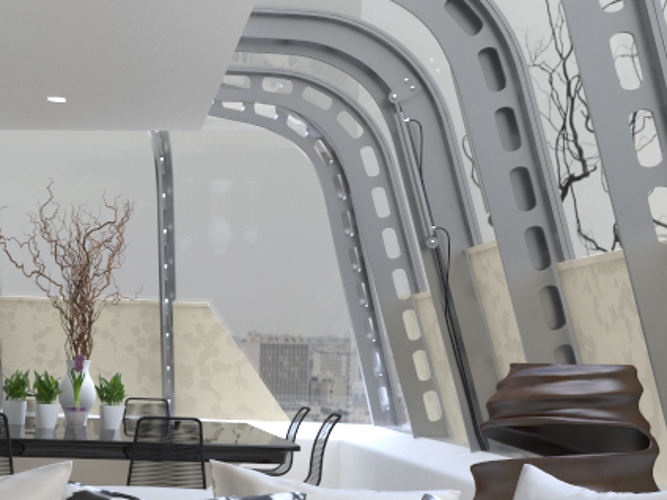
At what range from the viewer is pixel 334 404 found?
11872 millimetres

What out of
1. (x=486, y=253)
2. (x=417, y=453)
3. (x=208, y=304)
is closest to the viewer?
(x=486, y=253)

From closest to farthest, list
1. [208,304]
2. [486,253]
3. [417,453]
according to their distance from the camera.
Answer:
[486,253] → [417,453] → [208,304]

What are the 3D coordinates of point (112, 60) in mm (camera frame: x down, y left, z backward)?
(-1074, 1259, -7986)

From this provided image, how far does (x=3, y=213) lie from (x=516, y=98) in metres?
6.11

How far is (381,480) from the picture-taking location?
9597 millimetres

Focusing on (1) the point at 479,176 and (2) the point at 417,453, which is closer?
(1) the point at 479,176

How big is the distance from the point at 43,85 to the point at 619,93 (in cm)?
445

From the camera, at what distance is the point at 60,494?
2960mm

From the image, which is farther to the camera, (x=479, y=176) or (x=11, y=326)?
(x=11, y=326)

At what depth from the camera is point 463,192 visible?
830cm

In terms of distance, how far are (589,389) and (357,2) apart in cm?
401

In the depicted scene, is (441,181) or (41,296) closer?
(441,181)

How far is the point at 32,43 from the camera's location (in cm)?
760

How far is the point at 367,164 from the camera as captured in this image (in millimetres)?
10611

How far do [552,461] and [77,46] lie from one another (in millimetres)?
4298

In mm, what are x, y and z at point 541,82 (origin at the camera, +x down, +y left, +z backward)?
(-769, -961, -6672)

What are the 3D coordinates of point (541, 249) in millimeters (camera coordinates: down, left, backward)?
(2, -1016, -6965)

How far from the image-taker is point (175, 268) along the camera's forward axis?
38.6 feet

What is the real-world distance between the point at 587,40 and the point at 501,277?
257cm

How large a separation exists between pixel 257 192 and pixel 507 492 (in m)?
7.37

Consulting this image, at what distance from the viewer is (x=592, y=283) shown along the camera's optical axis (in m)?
6.44

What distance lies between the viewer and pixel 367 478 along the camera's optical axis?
1010 cm
